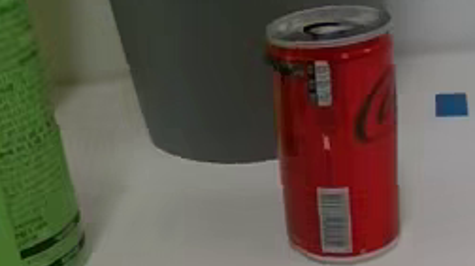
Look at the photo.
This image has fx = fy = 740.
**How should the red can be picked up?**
Grip it gently around the sides and keep it upright, so it doesn't get crushed or spill.

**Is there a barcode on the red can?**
Yes, near the bottom.

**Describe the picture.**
A red can stands on a white surface in front of a dark gray container, with a green printed cylinder at the left edge and a small blue square at the right.

**I'd like to know the width of the can seen at (336, 131). Report lengths in meters. Format: JSON**
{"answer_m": 0.050}

